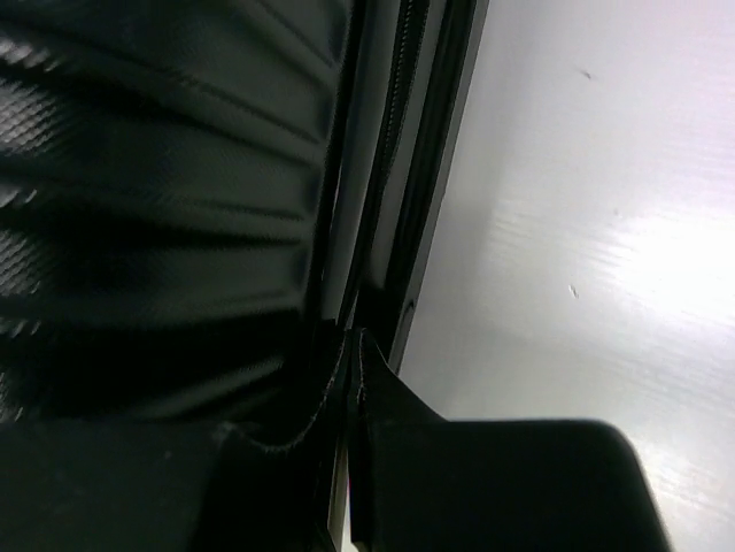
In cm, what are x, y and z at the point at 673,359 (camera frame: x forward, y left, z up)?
(21.2, -14.3, -3.8)

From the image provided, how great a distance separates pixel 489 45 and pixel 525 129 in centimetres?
5.1

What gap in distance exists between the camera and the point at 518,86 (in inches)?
9.34

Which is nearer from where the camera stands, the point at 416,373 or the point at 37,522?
the point at 37,522

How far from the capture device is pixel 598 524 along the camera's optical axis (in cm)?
2.8

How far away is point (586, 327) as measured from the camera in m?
0.23

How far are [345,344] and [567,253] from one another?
6.01 inches

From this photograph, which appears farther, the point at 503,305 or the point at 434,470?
the point at 503,305

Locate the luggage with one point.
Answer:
(149,173)

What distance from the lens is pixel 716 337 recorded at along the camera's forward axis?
20.5cm

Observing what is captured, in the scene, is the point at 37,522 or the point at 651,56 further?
the point at 651,56

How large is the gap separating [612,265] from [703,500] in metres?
0.12

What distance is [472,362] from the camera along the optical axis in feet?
0.82

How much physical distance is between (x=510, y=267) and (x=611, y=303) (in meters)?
0.05

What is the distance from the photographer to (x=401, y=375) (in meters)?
0.27

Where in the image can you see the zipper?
[402, 104]

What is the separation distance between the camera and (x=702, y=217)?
0.676ft

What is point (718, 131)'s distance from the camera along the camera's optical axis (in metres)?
0.20

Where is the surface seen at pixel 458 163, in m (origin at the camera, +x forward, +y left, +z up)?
(0.251, -0.049, 0.064)
